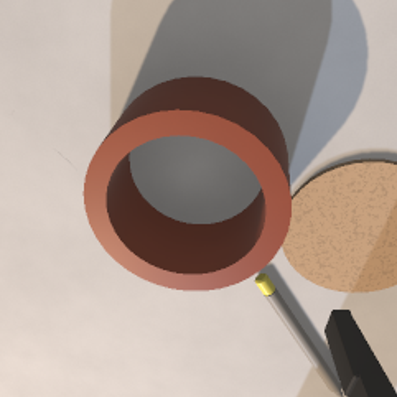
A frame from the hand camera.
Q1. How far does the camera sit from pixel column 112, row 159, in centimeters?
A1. 21.6 cm.

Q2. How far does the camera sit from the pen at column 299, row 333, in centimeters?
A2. 30.8 cm.

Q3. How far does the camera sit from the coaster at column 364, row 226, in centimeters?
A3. 26.9 cm.

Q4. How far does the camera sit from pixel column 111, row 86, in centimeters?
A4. 25.0 cm.

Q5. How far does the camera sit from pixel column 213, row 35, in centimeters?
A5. 23.2 cm.

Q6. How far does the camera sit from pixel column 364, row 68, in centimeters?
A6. 23.2 cm.

